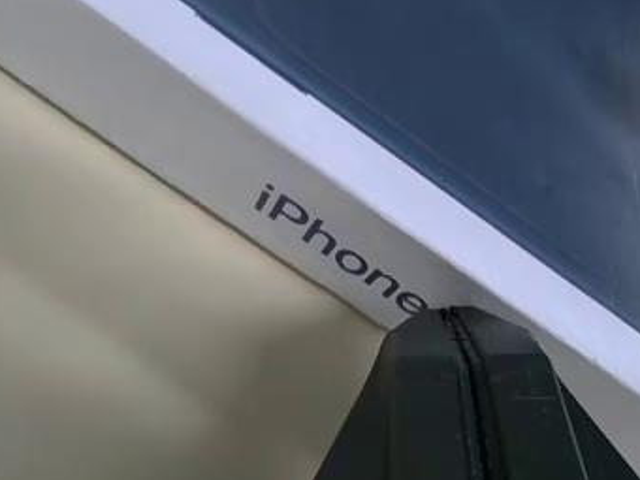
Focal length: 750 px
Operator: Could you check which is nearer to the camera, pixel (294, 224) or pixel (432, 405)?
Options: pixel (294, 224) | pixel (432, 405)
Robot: pixel (432, 405)
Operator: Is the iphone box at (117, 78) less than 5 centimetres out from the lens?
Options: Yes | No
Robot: No
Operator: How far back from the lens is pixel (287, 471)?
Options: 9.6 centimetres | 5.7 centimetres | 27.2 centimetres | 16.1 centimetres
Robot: 9.6 centimetres
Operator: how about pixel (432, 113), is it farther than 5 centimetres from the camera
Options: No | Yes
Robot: Yes
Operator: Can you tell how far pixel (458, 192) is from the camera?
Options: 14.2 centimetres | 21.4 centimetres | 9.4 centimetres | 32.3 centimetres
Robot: 9.4 centimetres
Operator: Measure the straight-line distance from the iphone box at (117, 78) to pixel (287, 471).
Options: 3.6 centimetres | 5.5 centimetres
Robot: 5.5 centimetres
